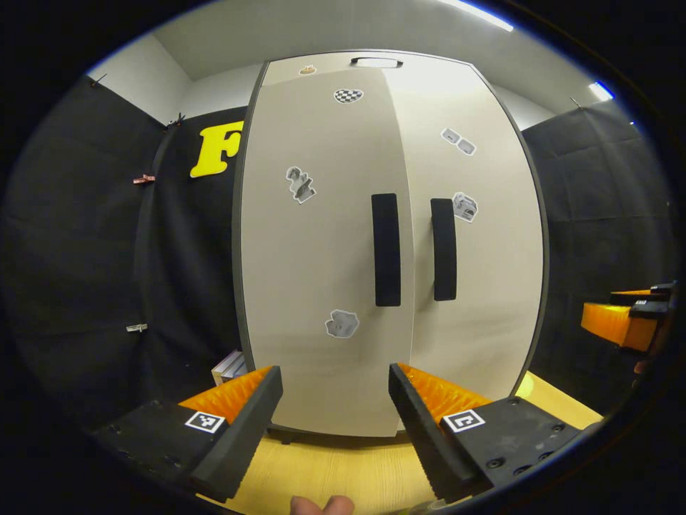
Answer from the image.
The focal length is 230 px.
Where along the depth axis is the surface at (x=360, y=387), counting from the camera? Answer: 0.31 m
Where along the depth axis is the surface at (x=344, y=245), counting from the camera? Answer: 0.31 m
Where along the depth axis is the surface at (x=438, y=353), counting from the camera? Answer: 0.30 m
Where along the depth axis is the surface at (x=167, y=335), counting from the camera? Answer: 0.75 m
Where along the depth axis is the surface at (x=388, y=126), counting from the camera? Answer: 0.29 m
Where along the depth axis is the surface at (x=140, y=287), counting from the camera? Answer: 0.70 m
